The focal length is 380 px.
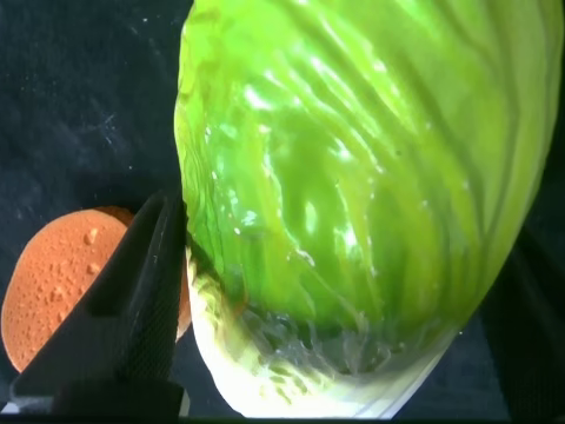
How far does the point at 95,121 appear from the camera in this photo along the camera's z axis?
0.149 metres

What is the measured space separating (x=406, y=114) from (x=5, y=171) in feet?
0.625

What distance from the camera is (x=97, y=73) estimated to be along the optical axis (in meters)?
0.134

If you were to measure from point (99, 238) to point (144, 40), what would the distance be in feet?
0.264

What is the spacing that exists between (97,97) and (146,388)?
0.370 ft

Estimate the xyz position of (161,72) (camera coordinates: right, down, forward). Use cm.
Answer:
(-4.0, -4.6, 12.8)

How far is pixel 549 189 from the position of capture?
0.118 m

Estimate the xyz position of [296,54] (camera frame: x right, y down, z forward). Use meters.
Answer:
(0.002, -0.027, 0.067)

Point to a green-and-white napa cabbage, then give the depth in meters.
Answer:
(370, 153), 0.067 meters

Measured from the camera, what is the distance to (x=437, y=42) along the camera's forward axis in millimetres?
61

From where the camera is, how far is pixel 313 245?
0.073m

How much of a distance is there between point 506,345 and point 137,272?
89mm

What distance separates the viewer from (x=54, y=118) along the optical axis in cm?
15.2

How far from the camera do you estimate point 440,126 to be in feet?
0.212

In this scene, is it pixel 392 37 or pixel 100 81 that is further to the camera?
pixel 100 81

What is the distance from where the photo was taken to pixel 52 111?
0.493 feet

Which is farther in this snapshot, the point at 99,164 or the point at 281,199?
the point at 99,164

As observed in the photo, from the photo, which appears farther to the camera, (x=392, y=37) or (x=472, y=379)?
(x=472, y=379)
